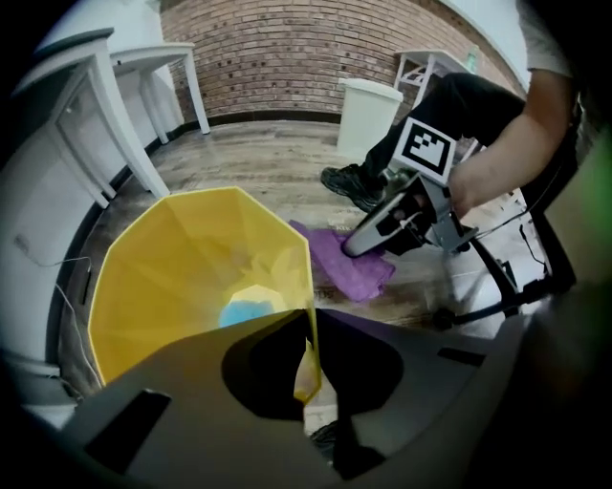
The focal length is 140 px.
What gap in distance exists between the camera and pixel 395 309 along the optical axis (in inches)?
13.52

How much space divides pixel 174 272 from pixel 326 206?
48.2cm

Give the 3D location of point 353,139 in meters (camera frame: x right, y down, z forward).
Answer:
(0.262, -0.561, 0.685)

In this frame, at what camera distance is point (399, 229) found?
150mm

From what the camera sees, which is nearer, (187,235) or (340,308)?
(187,235)

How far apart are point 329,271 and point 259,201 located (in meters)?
0.43

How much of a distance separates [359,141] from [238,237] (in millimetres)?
848

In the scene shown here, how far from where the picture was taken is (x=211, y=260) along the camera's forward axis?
17.0 centimetres

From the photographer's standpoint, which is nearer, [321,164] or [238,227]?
[238,227]

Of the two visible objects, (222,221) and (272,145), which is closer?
(222,221)

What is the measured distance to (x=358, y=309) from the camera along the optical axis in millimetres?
344

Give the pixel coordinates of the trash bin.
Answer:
(181, 287)

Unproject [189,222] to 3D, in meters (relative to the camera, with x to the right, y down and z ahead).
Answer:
(-0.130, -0.021, 0.135)

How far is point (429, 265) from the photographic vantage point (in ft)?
1.38

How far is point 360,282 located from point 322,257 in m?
0.06

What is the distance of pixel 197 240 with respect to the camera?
148 mm

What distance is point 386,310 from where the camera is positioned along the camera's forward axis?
34.2 centimetres

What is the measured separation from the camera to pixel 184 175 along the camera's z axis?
0.60 m
